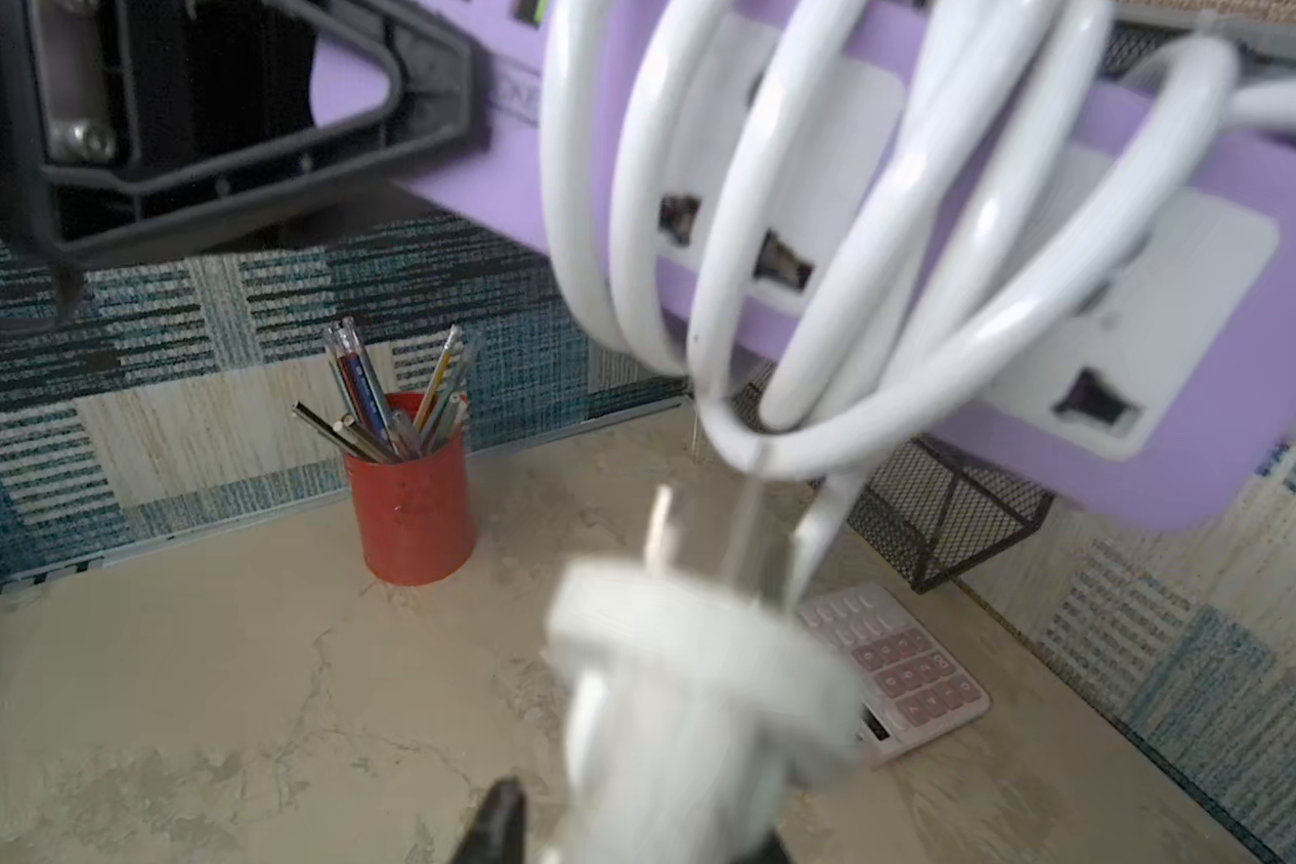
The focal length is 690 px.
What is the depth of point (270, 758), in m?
0.444
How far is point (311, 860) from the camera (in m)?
0.397
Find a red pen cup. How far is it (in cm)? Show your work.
Pixel: (409, 502)
Endpoints: (357, 523), (467, 500)
Size in pixels = √((467 − 357)² + (523 − 500)²) = 112 px
Physical size ≈ 8.4 cm
Distance from the camera = focal length × physical size ÷ size in pixels = 690 × 8.4 ÷ 112 = 51.8 cm
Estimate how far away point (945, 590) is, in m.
0.575
